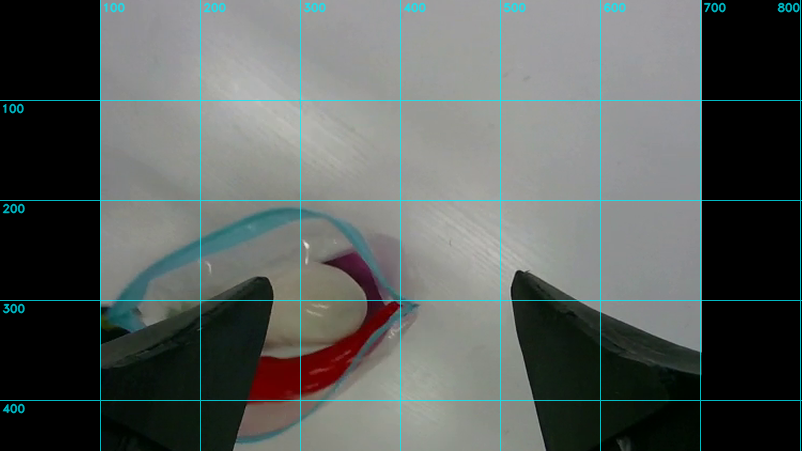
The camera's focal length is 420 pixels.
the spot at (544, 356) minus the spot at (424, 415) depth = -10 inches
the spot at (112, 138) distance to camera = 13 inches
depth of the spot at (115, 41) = 13 inches
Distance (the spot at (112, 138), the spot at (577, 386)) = 15 inches
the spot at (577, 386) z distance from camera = 4 inches
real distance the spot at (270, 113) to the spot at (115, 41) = 5 inches
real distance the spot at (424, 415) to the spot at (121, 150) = 13 inches
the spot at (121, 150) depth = 13 inches
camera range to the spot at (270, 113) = 14 inches
